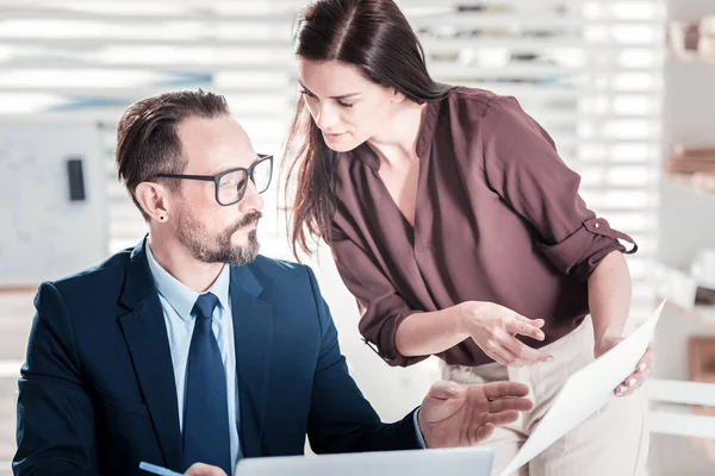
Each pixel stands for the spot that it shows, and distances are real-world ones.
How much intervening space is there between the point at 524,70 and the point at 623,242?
0.46 metres

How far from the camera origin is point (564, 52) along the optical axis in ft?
7.43

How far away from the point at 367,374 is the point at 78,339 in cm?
65

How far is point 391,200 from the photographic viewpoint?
2078 millimetres

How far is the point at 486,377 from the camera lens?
212 cm

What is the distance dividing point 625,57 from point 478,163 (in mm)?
517

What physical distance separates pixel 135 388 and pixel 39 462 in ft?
0.77

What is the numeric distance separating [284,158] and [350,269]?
0.29 m

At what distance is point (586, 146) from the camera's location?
229 centimetres

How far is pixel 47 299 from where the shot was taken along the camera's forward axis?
203cm

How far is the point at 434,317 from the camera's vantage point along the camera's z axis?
2.12m

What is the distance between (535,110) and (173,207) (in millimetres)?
859

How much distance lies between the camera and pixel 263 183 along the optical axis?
6.82 feet

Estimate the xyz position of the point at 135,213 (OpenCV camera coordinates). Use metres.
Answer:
(-0.50, -0.05, 2.16)

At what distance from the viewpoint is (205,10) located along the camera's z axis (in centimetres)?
221

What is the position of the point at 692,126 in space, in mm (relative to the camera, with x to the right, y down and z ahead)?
(817, -272, 2346)

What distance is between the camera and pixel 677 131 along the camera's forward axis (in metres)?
2.34

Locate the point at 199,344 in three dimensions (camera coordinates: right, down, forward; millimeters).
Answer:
(-339, 229, 2066)
